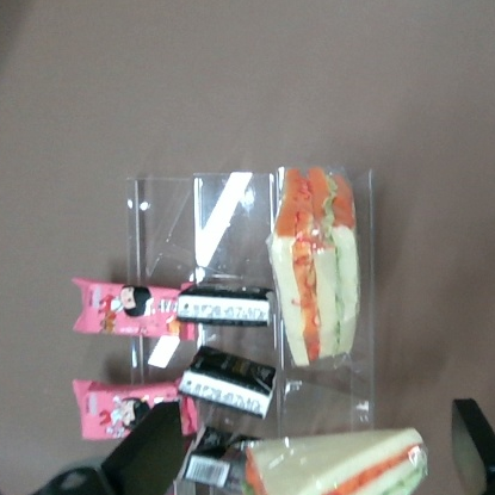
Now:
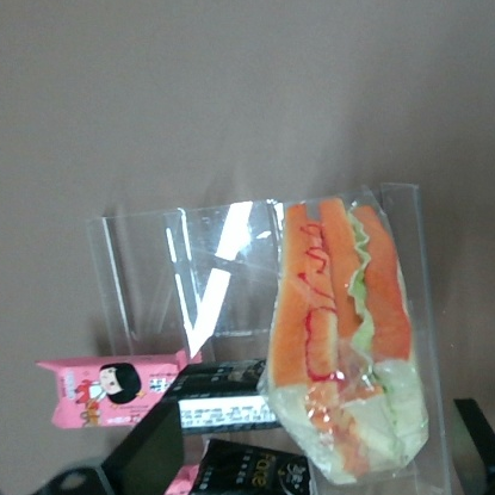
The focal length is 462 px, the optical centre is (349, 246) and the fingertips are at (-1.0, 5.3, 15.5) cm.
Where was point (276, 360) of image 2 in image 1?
[278, 228]
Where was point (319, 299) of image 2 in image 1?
[304, 209]
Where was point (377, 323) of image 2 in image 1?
[336, 216]
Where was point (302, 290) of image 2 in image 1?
[295, 203]
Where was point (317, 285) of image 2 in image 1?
[304, 204]
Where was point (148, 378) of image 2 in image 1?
[158, 299]
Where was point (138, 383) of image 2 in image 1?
[150, 302]
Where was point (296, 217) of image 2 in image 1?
[293, 174]
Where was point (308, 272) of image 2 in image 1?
[299, 198]
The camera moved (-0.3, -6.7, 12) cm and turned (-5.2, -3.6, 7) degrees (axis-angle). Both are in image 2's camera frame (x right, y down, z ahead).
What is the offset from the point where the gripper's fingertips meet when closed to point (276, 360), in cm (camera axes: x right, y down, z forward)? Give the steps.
Same point in image 1: (278, 228)
Lens distortion: small
Corrected for the turn = (278, 228) rotated by (5.2, 3.6, -7) degrees = (303, 193)
Shift in y = 193 - 360 = -167 px
Pixels from centre = 193 - 246 = -53 px
Depth = (focal length · move down - pixels from centre · move ahead) / shift = (462 · (-6.7) - (-53) · 12) / (-167) = (-3095.4 - (-636)) / (-167) = -2459.4 / (-167) = 14.7 cm
Right of the camera = (x - centre x) · depth / focal length = (276 - 349) · 14.7 / 462 = -2.3 cm
Down from the camera = (y - centre y) · depth / focal length = (360 - 246) · 14.7 / 462 = 3.6 cm
Offset = (right, down, depth) - fingertips = (-2.3, 3.6, 14.7) - (-1.0, 5.3, 15.5) = (-1.3, -1.7, -0.8) cm
Between the fingers? maybe
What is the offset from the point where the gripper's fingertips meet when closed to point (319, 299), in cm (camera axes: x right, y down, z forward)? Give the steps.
Same point in image 1: (304, 209)
Lens distortion: small
Corrected for the turn = (304, 209) rotated by (5.2, 3.6, -7) degrees = (326, 171)
Shift in y = 171 - 299 = -128 px
Pixels from centre = 171 - 246 = -75 px
Depth = (focal length · move down - pixels from centre · move ahead) / shift = (462 · (-6.7) - (-75) · 12) / (-128) = (-3095.4 - (-900)) / (-128) = -2195.4 / (-128) = 17.2 cm
Right of the camera = (x - centre x) · depth / focal length = (319 - 349) · 17.2 / 462 = -1.1 cm
Down from the camera = (y - centre y) · depth / focal length = (299 - 246) · 17.2 / 462 = 2.0 cm
Offset = (right, down, depth) - fingertips = (-1.1, 2.0, 17.2) - (-1.0, 5.3, 15.5) = (-0.1, -3.3, 1.7) cm
Between the fingers? no
